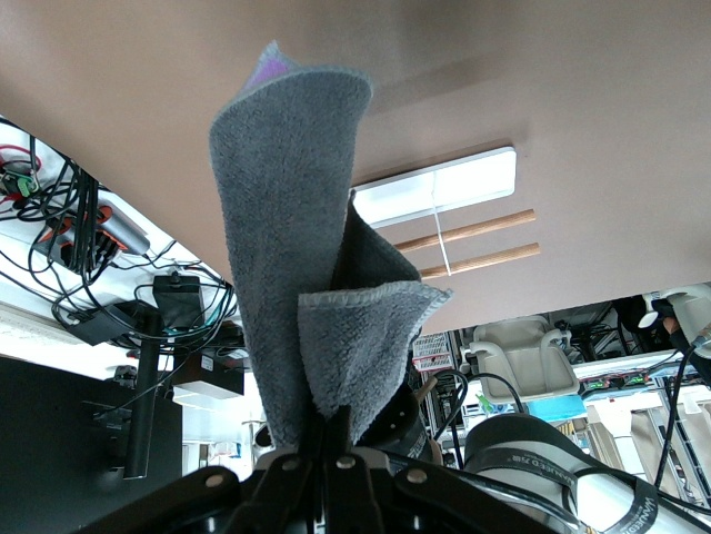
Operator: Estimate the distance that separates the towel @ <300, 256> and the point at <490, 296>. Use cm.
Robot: It's about 95.3 centimeters.
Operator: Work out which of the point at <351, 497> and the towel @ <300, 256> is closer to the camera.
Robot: The point at <351, 497> is the nearer one.
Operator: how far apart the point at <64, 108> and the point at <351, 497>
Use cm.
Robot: Estimated: 50.7 centimeters.
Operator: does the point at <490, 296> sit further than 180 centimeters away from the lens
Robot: no
